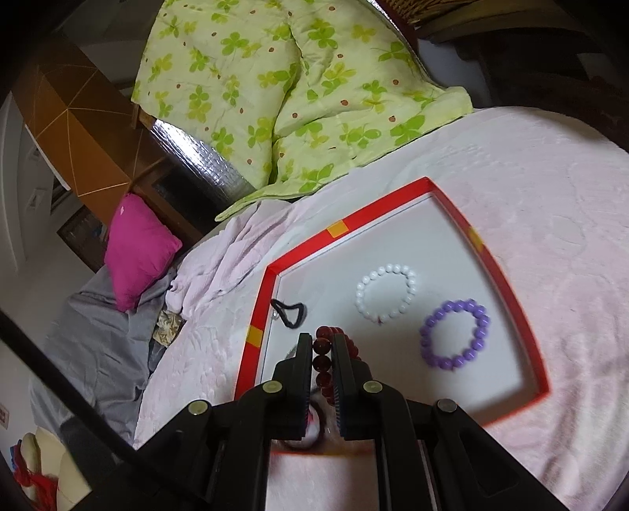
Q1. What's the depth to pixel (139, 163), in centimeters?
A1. approximately 70.7 cm

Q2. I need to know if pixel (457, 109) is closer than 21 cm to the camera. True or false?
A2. false

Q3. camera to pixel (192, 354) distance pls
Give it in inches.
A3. approximately 17.0 in

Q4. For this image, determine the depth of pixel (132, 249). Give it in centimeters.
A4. approximately 66.1 cm

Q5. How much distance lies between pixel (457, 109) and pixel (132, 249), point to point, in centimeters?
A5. approximately 103.3 cm

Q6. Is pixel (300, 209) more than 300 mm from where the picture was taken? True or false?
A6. true

